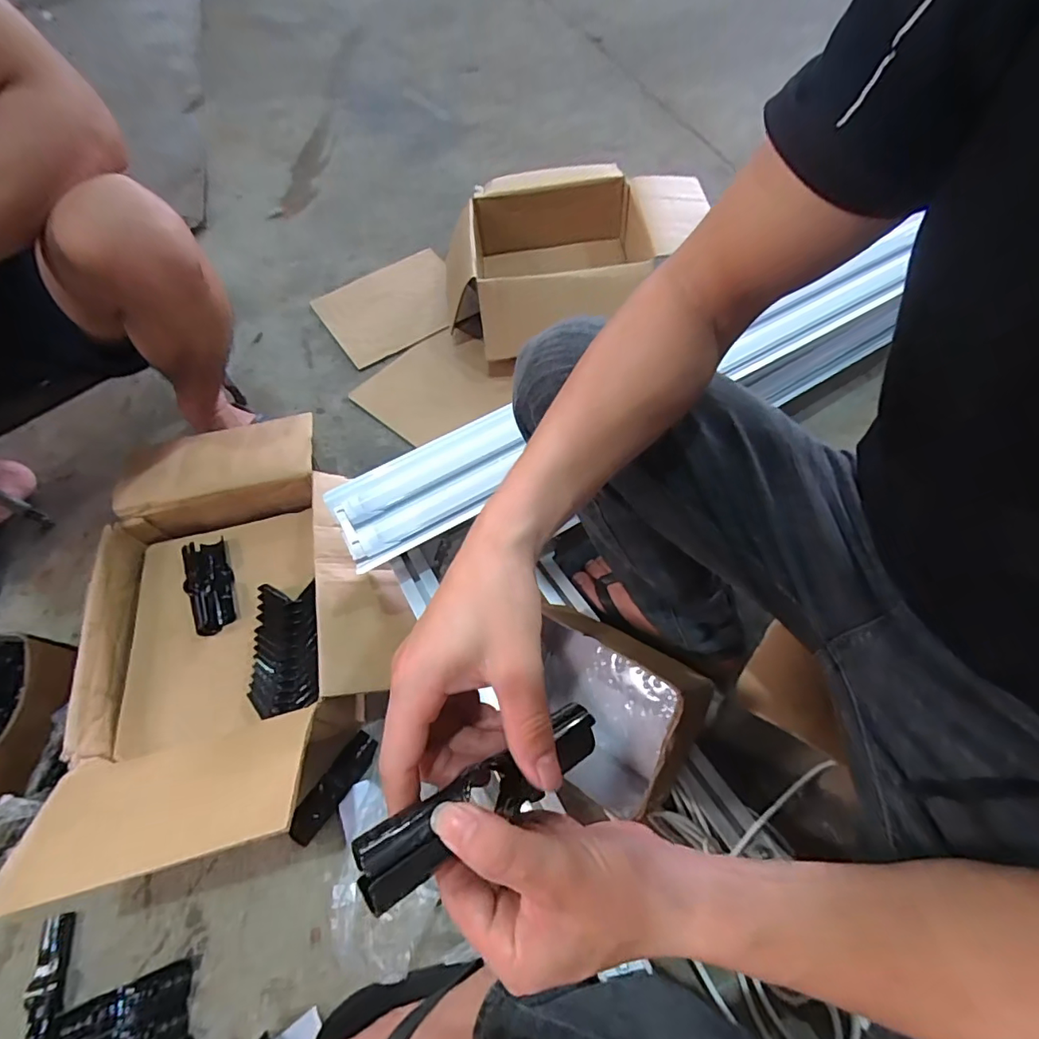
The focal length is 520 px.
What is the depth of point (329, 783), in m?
0.61
